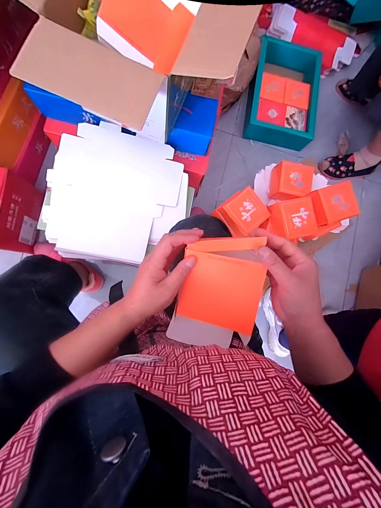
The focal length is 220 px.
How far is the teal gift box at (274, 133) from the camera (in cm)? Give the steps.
Edges: (296, 44), (271, 145)
Real size: about 40.2 cm
Size in pixels = sqrt((296 - 271)^2 + (145 - 44)^2) = 104 px
Depth = focal length * real size / size in pixels = 220 * 40.2 / 104 = 85.0 cm
